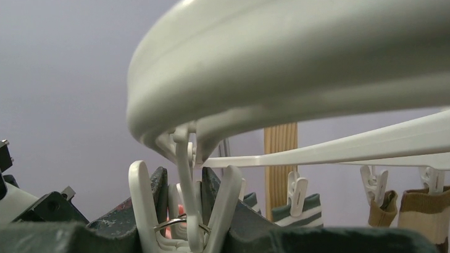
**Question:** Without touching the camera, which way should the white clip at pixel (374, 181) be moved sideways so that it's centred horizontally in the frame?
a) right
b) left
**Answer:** b

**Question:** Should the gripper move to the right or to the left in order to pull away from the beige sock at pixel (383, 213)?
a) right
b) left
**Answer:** b

